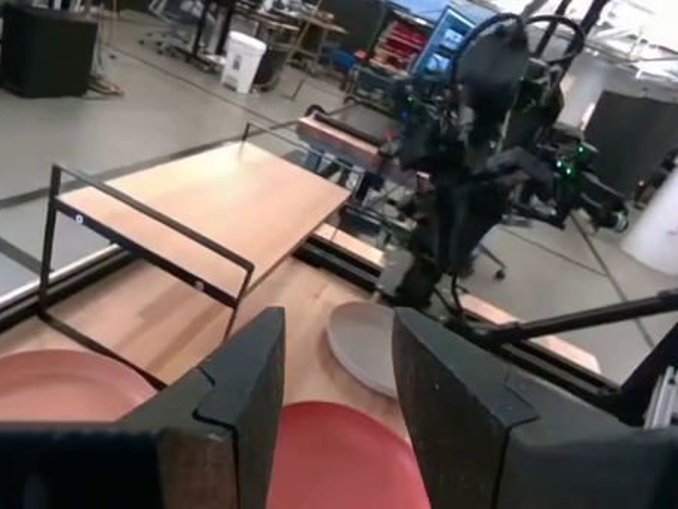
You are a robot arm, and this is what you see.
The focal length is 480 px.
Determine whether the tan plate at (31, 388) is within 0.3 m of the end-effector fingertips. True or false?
false
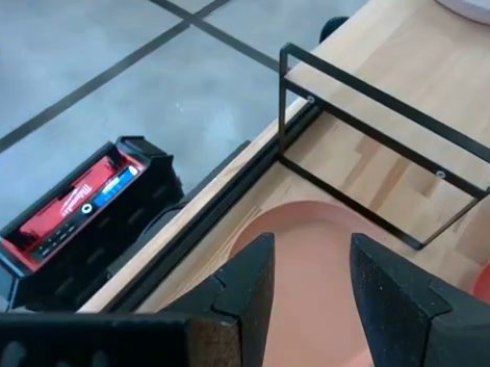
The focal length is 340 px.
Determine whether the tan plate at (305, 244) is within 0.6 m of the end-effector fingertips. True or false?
true
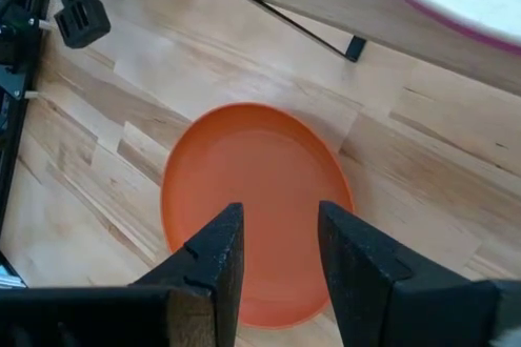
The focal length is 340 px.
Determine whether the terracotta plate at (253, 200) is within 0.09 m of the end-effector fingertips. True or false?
false
